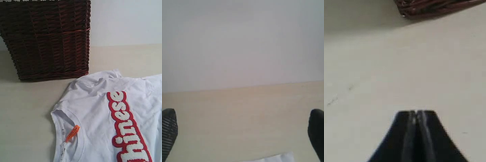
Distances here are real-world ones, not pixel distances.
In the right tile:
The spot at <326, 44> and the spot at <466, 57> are 19.2cm apart.
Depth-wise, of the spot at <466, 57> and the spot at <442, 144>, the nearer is the spot at <442, 144>.
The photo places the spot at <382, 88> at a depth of 37.9cm.
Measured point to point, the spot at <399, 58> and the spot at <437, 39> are 5.7cm apart.
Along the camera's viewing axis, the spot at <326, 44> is 46.2cm out.
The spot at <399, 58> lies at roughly 41.3cm from the camera.
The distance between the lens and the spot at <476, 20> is 44.3cm.
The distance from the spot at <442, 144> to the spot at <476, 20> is 37.2cm.
